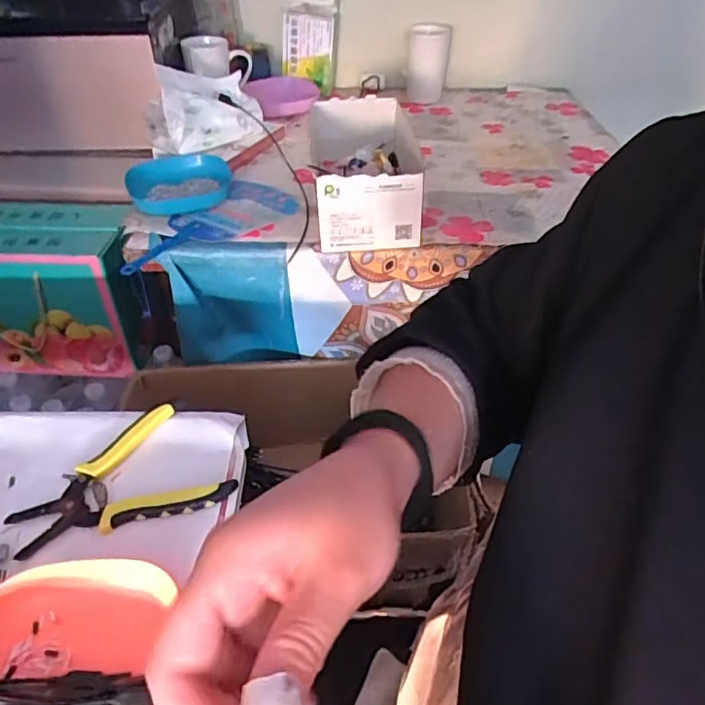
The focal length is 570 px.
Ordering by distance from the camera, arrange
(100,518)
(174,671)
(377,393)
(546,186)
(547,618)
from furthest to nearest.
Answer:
(546,186) > (100,518) > (377,393) > (547,618) > (174,671)

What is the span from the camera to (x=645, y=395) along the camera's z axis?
0.217 meters

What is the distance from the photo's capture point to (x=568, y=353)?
10.24 inches

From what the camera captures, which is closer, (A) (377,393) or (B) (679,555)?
(B) (679,555)

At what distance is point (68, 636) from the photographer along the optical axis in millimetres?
379

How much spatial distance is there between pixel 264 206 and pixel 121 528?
1.538ft

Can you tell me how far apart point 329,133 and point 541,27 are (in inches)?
17.45

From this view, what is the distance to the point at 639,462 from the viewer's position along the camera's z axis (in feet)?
0.703

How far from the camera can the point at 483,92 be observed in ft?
3.615

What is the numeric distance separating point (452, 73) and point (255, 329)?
26.10 inches

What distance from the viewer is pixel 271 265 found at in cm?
70.0

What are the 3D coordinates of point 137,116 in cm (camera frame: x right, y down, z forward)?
(-31.6, -34.6, 83.7)

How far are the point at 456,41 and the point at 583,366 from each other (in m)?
0.997

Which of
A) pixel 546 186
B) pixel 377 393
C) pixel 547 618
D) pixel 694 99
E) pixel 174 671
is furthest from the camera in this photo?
pixel 694 99

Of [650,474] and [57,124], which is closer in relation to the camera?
[650,474]

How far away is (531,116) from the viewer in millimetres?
1010

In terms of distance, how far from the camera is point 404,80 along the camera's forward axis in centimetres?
110.5

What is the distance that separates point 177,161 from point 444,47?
56.3 cm

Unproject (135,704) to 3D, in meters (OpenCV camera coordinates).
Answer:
(-0.126, 0.205, 0.335)

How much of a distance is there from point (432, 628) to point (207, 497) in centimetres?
19.7

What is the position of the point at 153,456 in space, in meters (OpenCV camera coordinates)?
(-0.167, 0.087, 0.481)

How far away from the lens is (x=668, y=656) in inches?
7.57
